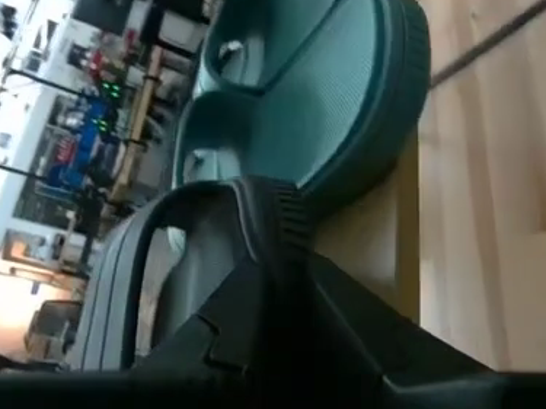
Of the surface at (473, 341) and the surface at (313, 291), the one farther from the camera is the surface at (473, 341).
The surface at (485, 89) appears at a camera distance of 378 mm.
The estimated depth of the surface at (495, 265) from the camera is 326 mm.
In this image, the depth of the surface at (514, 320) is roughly 303 mm.
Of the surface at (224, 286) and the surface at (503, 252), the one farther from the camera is the surface at (503, 252).
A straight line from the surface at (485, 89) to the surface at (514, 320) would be 180 mm long.
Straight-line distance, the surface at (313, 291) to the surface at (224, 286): 17 mm.
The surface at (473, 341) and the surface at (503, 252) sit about 63 mm from each other.
